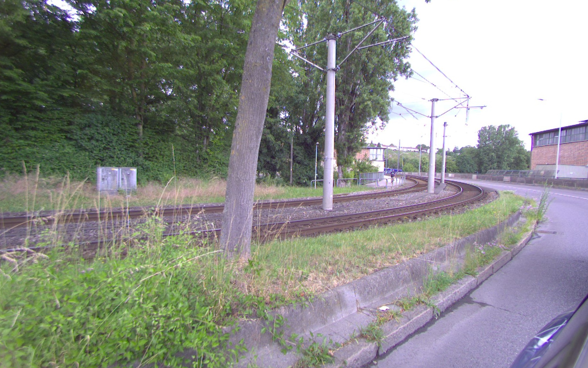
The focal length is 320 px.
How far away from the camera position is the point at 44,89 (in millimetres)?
13214

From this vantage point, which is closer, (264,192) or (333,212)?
(333,212)

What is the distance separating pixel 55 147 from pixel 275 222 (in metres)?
11.4

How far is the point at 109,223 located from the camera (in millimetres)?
7779

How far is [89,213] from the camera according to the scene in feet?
31.9

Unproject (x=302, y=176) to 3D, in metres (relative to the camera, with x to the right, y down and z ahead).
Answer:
(0.83, -0.70, 30.13)

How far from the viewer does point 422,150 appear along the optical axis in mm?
61782

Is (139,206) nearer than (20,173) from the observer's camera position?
Yes

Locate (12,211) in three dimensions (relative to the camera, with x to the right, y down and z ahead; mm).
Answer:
(-8583, 805, 9574)

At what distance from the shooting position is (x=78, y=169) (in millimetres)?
14428

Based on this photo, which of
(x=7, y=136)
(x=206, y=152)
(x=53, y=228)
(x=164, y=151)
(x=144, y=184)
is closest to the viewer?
(x=53, y=228)

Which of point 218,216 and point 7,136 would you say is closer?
point 218,216

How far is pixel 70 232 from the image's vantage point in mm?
6889

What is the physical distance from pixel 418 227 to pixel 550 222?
770 cm

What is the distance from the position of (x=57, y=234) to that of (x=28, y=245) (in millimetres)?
616

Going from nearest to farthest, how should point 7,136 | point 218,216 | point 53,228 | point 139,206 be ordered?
point 53,228, point 218,216, point 139,206, point 7,136

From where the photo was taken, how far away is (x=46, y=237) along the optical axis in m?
6.31

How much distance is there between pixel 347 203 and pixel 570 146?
177 feet

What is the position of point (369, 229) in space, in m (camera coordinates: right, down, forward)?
(1.68, 0.98, 7.22)

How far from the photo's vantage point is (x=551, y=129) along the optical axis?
5531cm

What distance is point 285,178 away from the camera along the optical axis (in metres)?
30.9

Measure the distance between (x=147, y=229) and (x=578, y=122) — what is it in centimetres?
6168

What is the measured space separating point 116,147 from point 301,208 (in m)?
9.94
